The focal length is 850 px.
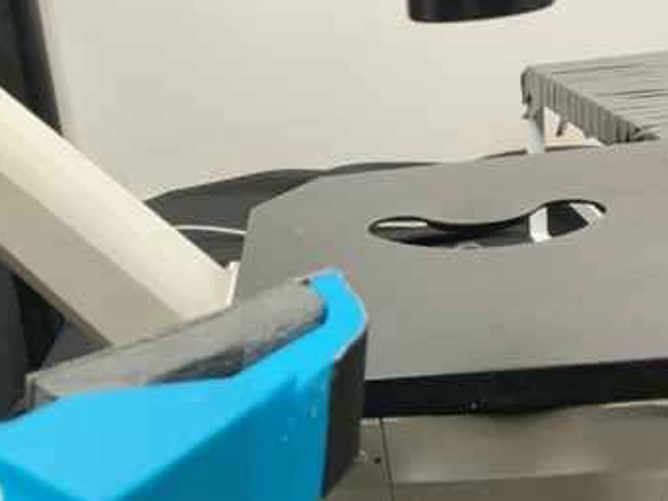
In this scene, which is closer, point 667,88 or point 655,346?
point 655,346

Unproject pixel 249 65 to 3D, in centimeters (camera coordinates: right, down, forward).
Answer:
(-9.9, -22.0, 98.7)

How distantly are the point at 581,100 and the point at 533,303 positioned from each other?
1.358 ft

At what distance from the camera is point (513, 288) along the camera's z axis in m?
0.26

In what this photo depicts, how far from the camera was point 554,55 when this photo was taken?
968mm

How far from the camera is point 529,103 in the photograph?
2.547ft

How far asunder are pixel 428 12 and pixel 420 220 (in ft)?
0.30

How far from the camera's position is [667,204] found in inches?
12.47

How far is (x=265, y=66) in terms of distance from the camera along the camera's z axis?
38.86 inches

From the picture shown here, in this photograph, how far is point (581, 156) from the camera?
373 millimetres

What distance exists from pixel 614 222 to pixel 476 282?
67 millimetres

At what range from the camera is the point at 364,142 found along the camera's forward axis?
3.320ft

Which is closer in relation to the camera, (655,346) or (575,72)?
(655,346)

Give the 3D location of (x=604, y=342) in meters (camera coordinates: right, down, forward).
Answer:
(0.070, 0.023, 0.234)

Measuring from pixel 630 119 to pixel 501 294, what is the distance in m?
0.34

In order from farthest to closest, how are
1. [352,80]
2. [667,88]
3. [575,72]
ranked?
[352,80] → [575,72] → [667,88]

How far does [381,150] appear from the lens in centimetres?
101.4

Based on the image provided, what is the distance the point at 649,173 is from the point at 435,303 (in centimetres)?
13.7

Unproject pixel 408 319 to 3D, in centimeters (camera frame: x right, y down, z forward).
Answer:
(2.1, 2.0, 25.0)

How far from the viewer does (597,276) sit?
0.881ft

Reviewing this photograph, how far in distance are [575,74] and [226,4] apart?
0.43 meters

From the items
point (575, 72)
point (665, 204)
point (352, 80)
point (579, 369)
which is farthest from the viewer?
point (352, 80)

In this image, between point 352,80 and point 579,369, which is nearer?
point 579,369
